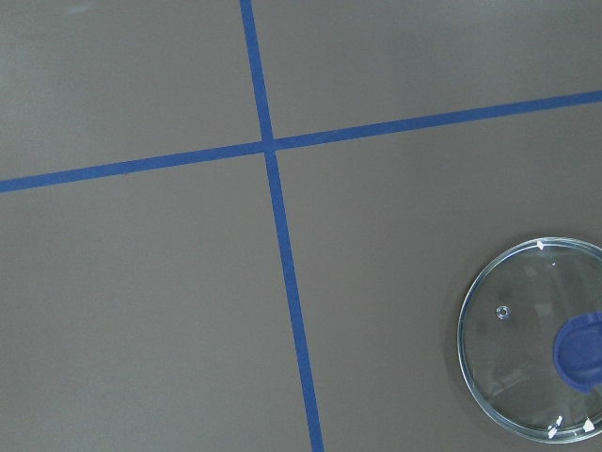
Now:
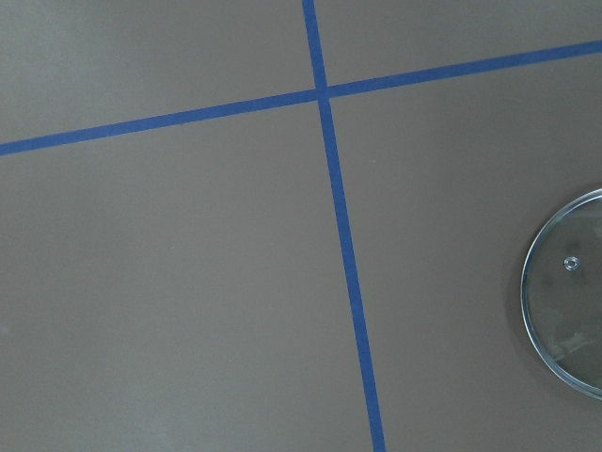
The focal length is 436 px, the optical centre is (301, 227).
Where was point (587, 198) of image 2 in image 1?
[516, 249]
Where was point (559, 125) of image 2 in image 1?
[491, 180]
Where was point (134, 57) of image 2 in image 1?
[76, 105]
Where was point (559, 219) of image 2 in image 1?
[491, 269]
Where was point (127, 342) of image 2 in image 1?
[68, 397]
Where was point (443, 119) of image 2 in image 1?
[384, 172]
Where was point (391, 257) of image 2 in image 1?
[336, 306]
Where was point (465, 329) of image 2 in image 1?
[406, 374]
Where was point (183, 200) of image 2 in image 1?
[128, 250]
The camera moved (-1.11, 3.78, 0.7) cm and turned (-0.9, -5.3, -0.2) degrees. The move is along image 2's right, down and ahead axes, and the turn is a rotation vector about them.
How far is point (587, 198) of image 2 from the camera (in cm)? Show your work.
Same point in image 1: (516, 249)
Lens distortion: small
With the camera's turn undone = (516, 249) rotated by (0.9, 5.3, 0.2) degrees = (568, 244)
Shift in y = 244 - 198 = 46 px
Pixels from centre = 244 - 227 = 17 px
Depth = (focal length × move down - pixels from centre × move ahead) / shift = (436 × 3.78 - 17 × 0.7) / 46 = (1648.08 - 11.9) / 46 = 1636.18 / 46 = 35.6 cm
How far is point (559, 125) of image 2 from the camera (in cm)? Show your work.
Same point in image 1: (491, 180)
Lens distortion: small
With the camera's turn undone = (491, 180) rotated by (0.9, 5.3, 0.2) degrees = (542, 171)
Shift in y = 171 - 125 = 46 px
Pixels from centre = 171 - 227 = -56 px
Depth = (focal length × move down - pixels from centre × move ahead) / shift = (436 × 3.78 - (-56) × 0.7) / 46 = (1648.08 - (-39.2)) / 46 = 1687.28 / 46 = 36.7 cm
